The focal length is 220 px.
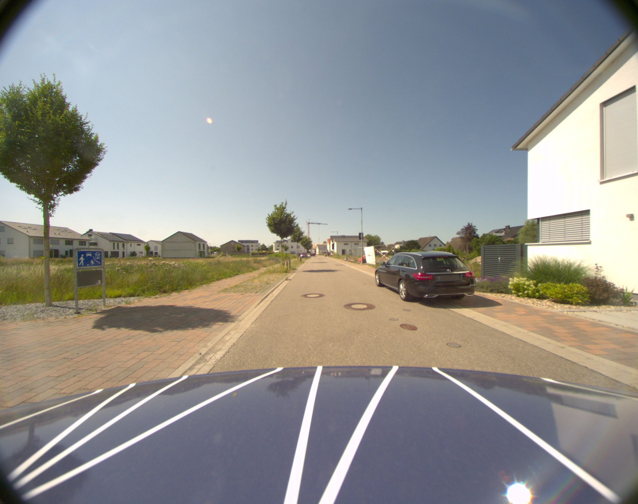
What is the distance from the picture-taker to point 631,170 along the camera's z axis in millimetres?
5893

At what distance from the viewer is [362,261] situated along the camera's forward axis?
2554cm

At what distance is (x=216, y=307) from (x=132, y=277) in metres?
5.01

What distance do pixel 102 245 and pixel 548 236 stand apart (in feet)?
336

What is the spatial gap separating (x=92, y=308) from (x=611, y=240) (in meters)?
14.6

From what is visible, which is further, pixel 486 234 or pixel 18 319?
pixel 486 234

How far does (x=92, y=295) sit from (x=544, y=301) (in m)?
14.0

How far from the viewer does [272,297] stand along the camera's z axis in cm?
862

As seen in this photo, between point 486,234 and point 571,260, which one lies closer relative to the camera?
point 571,260

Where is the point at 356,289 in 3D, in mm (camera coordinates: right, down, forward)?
(1558, 1502, 9591)

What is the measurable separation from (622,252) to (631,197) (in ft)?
4.72

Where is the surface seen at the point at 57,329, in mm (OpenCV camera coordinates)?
(-5613, 1597, 4790)

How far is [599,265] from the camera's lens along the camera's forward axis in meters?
6.49

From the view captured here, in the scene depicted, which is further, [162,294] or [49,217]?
[162,294]

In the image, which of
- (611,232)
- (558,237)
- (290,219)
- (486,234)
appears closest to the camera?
(611,232)

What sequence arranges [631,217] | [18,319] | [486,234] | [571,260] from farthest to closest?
[486,234], [571,260], [631,217], [18,319]

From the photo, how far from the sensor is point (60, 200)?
597 centimetres

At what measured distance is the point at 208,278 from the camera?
1154 cm

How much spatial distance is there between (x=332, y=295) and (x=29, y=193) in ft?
30.0

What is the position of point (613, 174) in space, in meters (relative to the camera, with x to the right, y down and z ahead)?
(8.20, -2.24, 6.25)

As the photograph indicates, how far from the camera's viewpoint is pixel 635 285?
18.9 feet

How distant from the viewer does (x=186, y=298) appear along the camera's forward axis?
7964 mm

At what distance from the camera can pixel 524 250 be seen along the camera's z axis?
873 centimetres
